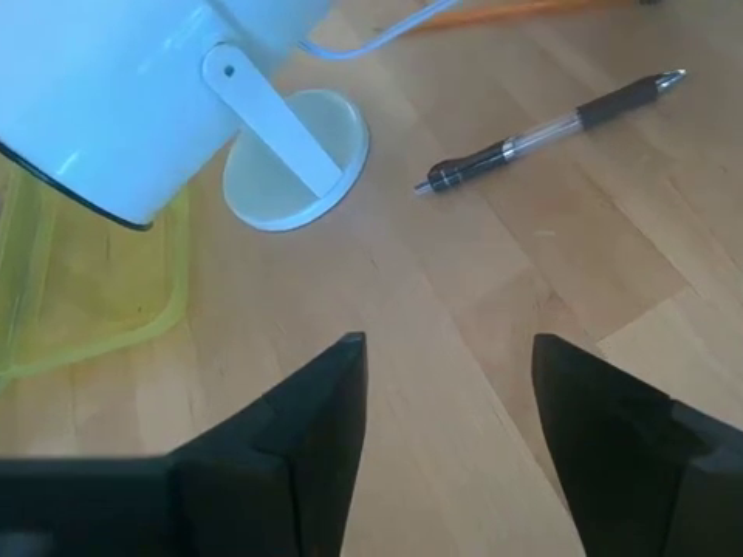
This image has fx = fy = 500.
If the image's left-right axis were reversed, which side of the white cylinder seen at (x=99, y=93) would the pen seen at (x=558, y=127) be on: left or right?
Left.
If you scanned the image starting at its left edge, which would you reach last, the pen seen at (x=558, y=127) or the white cylinder seen at (x=99, y=93)?
The pen.
Turning the camera which way, left or right, would fail to move the supply box seen at (x=54, y=294) toward the centre of the frame?
Right.
